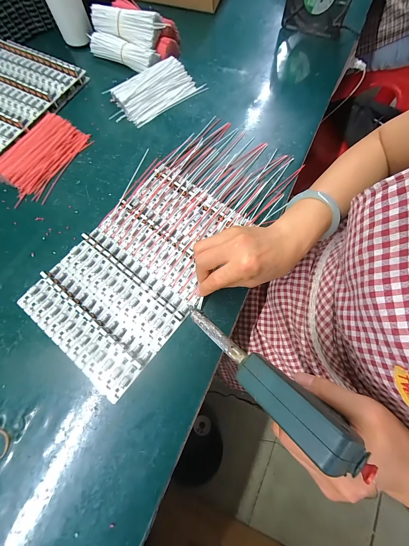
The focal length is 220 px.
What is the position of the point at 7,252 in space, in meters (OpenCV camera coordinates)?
(-0.289, -0.029, 0.317)

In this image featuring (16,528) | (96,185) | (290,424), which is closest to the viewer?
(290,424)

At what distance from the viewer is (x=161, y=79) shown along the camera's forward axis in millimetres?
406

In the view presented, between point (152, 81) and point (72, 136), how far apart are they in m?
0.179

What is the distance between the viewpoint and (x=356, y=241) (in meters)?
0.203

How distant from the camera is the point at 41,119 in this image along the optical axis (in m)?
0.377

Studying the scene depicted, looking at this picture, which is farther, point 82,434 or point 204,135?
point 204,135

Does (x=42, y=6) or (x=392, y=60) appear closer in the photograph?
(x=42, y=6)

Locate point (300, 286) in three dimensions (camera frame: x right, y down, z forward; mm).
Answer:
(145, 20, 325)

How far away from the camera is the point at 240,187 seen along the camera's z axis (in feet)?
1.140

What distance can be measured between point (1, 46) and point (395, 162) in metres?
0.725

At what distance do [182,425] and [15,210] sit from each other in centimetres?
39.5

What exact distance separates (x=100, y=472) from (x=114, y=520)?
0.148 feet

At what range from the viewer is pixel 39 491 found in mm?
232

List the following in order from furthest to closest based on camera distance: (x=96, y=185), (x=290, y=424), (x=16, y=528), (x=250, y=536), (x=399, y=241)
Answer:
1. (x=250, y=536)
2. (x=96, y=185)
3. (x=16, y=528)
4. (x=399, y=241)
5. (x=290, y=424)

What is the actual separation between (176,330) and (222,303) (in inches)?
2.81

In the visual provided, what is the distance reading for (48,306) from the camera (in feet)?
0.951

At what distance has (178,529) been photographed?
616 mm

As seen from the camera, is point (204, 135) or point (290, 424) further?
point (204, 135)

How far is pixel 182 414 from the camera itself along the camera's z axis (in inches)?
9.91

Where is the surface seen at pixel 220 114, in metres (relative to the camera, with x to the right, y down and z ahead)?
(0.030, -0.291, 0.399)

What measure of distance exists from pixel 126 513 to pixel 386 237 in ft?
1.201

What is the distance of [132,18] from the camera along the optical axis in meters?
0.398
